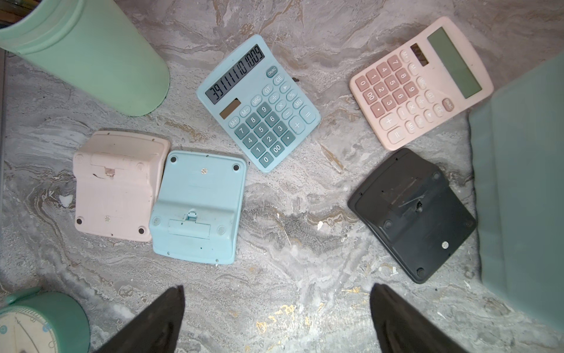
[request] Guess how far pixel (440, 50) is from the lens. Answer in a sentence.
[reply] Relative to the camera, pixel (440, 50) sits at a depth of 268 millimeters.
[request] How far from the camera would you say the pink calculator @ (421, 82) is? Answer in a sentence.
[reply] The estimated depth of the pink calculator @ (421, 82) from the camera is 273 millimeters.
[request] What's the distance between the pink calculator @ (421, 82) and pixel (284, 137)? Answer in a sentence.
[reply] The direct distance between the pink calculator @ (421, 82) and pixel (284, 137) works out to 202 millimeters.
[request] Where along the depth axis is pixel (409, 162), counting from the camera? Answer in a sentence.
[reply] The camera sees pixel (409, 162) at a depth of 271 millimeters.
[request] How far is pixel (284, 137) from me, looking through this camera? Answer in a sentence.
[reply] The z-distance from the camera to pixel (284, 137) is 280 millimeters.
[request] Determine the distance from pixel (357, 272) to pixel (278, 227). Answer in a sentence.
[reply] Pixel (278, 227) lies at a distance from pixel (357, 272) of about 125 millimeters.
[request] If you measured straight from pixel (440, 50) to pixel (503, 194) with a ruler, what would you get? Answer in a sentence.
[reply] In the real scene, pixel (440, 50) and pixel (503, 194) are separated by 190 millimeters, point to point.
